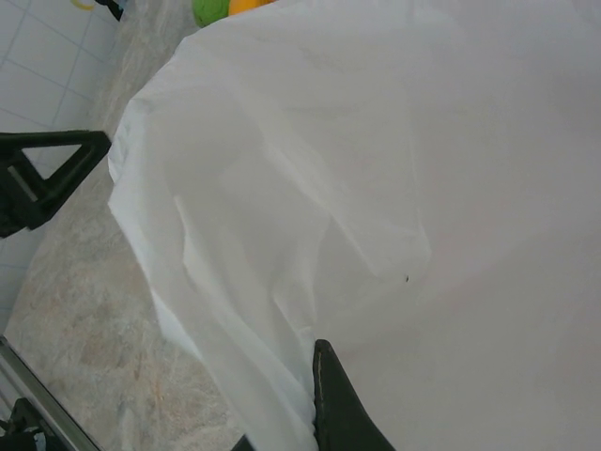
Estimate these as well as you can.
**Question:** how far between point (498, 114) and point (507, 385)
In mm, please. Leave out the unit.
**Answer:** 187

**Question:** how far between point (414, 136) and point (502, 237)
In mm, please. Leave out the unit.
**Answer:** 95

**Question:** how far between point (535, 348) and point (103, 236)
In mm, please. Leave out the unit.
**Answer:** 542

**Question:** Compute the depth of point (535, 348) in camera coordinates. In mm, please. Leave out the unit.
**Answer:** 229

